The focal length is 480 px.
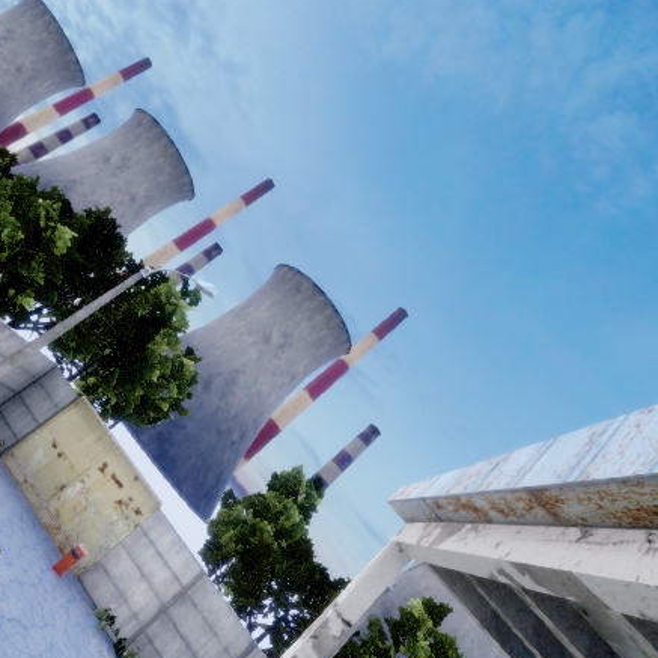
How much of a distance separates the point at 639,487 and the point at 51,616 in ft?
55.0

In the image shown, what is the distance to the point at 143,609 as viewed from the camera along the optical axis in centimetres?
1761

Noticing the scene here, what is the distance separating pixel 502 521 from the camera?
5.04 m

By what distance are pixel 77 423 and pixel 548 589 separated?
19.8 m

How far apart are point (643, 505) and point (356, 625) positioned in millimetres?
17431

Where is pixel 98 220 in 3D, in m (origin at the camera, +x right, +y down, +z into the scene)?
(-9.74, -4.56, 18.97)

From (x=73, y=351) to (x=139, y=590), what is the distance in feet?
31.7

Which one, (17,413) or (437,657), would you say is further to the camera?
(437,657)

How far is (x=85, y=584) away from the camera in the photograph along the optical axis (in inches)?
689

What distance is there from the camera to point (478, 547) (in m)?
5.07

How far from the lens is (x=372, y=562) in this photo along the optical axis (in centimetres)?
743

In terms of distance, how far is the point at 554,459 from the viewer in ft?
13.8

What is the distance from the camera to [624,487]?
128 inches

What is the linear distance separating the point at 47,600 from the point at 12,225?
1216cm

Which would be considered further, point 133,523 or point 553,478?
point 133,523

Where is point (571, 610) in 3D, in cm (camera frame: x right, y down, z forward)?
(246, 291, 550)

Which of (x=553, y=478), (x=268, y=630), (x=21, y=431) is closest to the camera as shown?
(x=553, y=478)

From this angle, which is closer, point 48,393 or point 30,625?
point 30,625

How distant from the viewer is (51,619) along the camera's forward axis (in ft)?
45.5

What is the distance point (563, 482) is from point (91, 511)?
1938 centimetres

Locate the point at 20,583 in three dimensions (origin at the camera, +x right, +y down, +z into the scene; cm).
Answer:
(-915, 747, 1353)

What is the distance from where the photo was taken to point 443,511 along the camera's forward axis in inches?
244

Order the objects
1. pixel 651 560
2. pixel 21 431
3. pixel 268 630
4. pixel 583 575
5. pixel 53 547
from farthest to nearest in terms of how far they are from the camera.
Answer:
pixel 268 630 > pixel 21 431 > pixel 53 547 > pixel 583 575 > pixel 651 560
